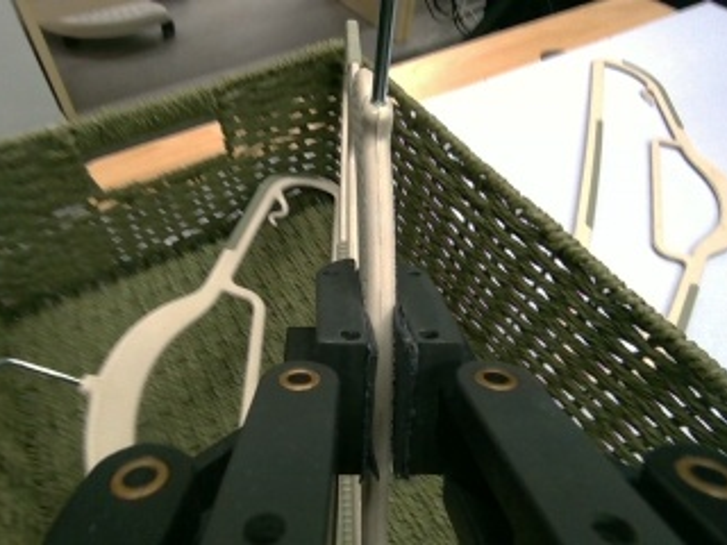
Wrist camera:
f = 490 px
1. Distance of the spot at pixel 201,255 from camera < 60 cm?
yes
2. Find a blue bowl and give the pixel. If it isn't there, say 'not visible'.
not visible
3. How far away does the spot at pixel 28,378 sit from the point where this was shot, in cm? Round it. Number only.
27
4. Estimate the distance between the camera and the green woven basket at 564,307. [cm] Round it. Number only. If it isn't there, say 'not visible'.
24
